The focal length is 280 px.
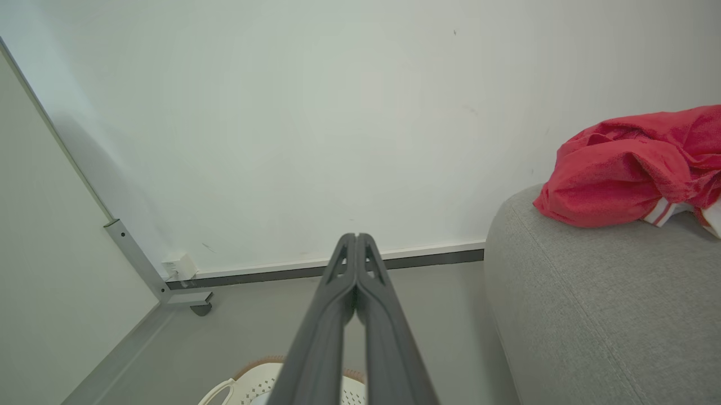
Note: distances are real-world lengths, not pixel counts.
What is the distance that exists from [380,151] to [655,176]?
544mm

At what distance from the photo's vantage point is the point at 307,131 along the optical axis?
0.714 meters

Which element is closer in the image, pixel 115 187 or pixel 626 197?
pixel 626 197

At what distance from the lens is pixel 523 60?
56.3 cm

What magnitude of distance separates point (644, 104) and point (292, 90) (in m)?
0.794

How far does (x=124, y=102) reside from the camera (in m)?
0.747

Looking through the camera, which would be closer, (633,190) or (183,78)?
(633,190)

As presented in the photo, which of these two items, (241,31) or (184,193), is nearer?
(241,31)

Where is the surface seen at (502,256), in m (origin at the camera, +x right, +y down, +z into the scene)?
(0.220, 0.050, 0.421)

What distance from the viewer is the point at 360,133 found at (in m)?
0.695

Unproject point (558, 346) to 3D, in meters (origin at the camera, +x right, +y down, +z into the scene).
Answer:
(0.198, 0.123, 0.267)

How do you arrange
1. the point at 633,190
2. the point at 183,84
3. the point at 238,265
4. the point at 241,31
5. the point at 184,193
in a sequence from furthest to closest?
the point at 238,265, the point at 184,193, the point at 183,84, the point at 241,31, the point at 633,190

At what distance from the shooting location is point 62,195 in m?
0.695

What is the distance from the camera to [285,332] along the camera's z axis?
0.774 metres

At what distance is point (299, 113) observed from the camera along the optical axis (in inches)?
27.34

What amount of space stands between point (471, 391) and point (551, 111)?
24.41 inches

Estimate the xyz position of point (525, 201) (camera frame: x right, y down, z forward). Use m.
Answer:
(0.261, -0.034, 0.429)

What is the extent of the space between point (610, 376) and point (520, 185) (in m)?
0.576

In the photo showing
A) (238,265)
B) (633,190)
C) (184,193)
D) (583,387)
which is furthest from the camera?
(238,265)

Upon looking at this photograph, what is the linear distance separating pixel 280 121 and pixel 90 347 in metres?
0.787

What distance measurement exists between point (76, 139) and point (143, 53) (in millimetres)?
427

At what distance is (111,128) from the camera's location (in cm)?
79.8

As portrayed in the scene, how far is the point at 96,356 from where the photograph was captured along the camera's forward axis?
2.324 ft
